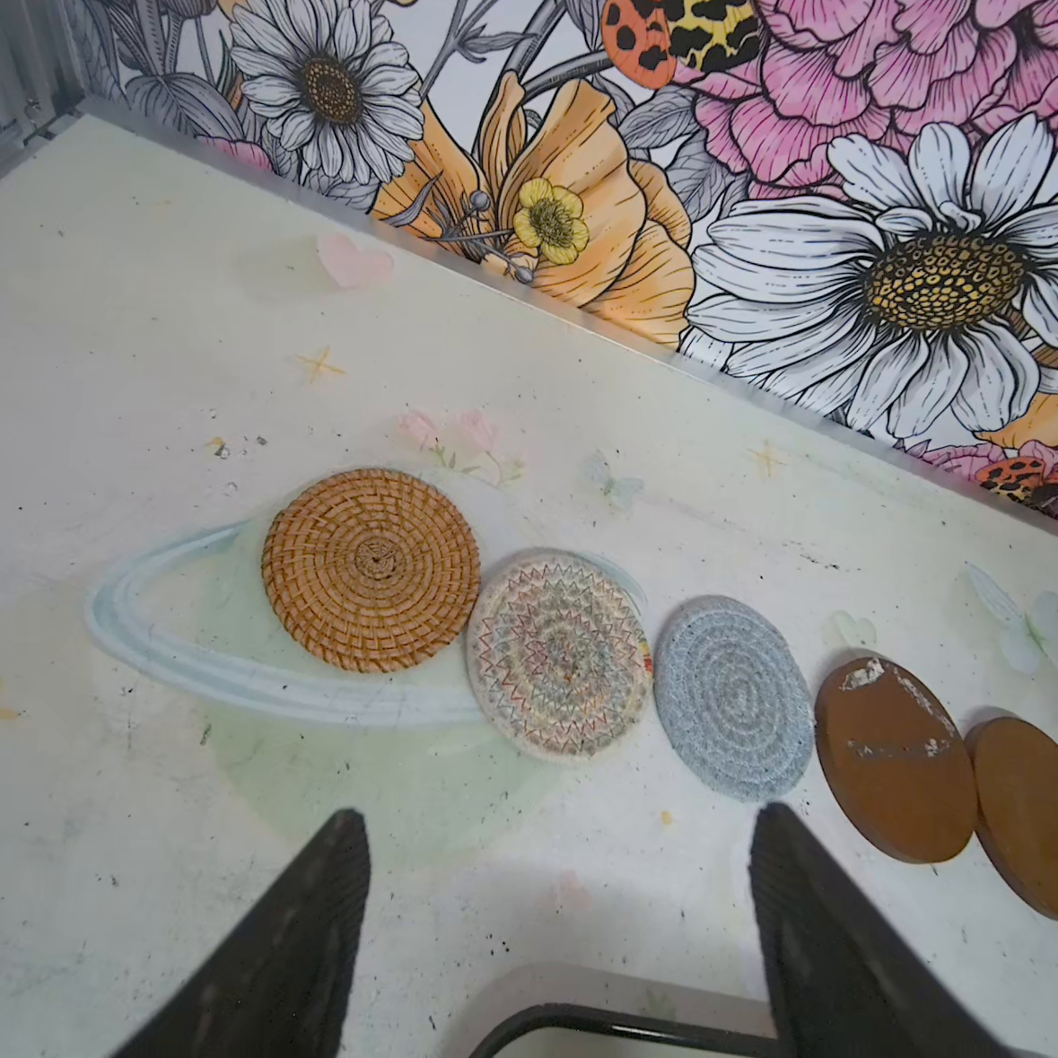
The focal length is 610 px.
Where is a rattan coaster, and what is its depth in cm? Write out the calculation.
Location: (367, 547)
Edges: (309, 486), (434, 652)
Size in the image = √((434 − 309)² + (652 − 486)²) = 208 px
Real size ≈ 10.7 cm
Distance from the camera = focal length × real size ÷ size in the image = 610 × 10.7 ÷ 208 = 31.4 cm
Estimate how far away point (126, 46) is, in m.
0.413
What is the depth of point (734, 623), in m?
0.378
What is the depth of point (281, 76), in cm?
41.3
